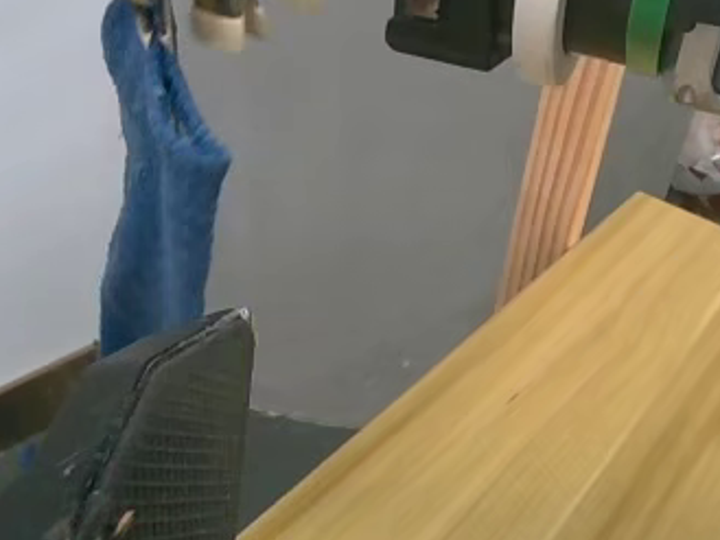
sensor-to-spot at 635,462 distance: 37 centimeters.
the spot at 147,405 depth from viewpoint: 8 centimeters.
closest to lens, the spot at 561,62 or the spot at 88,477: The spot at 88,477.
